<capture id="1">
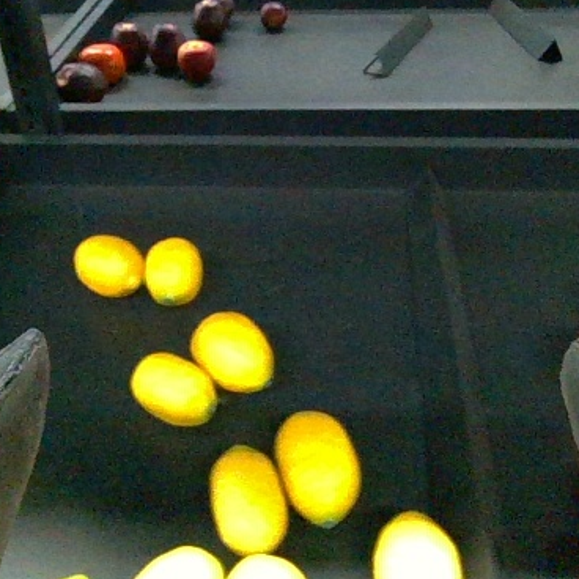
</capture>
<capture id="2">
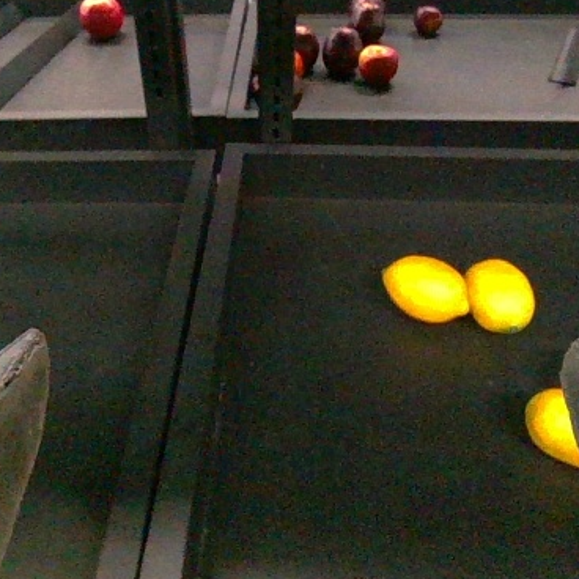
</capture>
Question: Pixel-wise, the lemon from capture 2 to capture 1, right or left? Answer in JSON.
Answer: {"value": "left"}

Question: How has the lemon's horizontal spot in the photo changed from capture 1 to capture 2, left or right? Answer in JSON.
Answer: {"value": "right"}

